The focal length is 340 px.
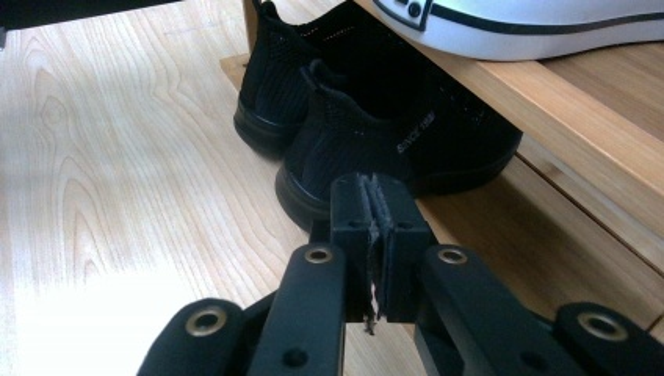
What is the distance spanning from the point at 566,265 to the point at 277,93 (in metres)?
0.271

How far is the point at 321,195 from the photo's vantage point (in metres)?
0.240

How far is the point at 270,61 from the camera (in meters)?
0.255

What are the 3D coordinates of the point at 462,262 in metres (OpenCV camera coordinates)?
(0.027, 0.016, 0.071)

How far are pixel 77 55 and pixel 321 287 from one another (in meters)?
0.484

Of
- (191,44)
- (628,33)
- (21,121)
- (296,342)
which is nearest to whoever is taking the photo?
(296,342)

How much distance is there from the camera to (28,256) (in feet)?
0.831

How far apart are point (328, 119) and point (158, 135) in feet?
0.701

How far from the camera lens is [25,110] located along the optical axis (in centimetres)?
34.2

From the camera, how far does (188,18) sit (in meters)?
0.470

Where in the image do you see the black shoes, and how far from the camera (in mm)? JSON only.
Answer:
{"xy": [353, 148], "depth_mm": 220}

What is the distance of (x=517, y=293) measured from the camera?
0.847 ft

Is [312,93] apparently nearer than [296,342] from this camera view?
No

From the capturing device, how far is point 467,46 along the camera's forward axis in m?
0.106

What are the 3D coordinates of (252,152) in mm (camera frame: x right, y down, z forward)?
(-76, -34, 330)

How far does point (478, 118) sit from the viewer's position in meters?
0.265

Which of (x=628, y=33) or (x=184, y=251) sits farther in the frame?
(x=184, y=251)

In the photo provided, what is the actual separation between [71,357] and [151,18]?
429mm
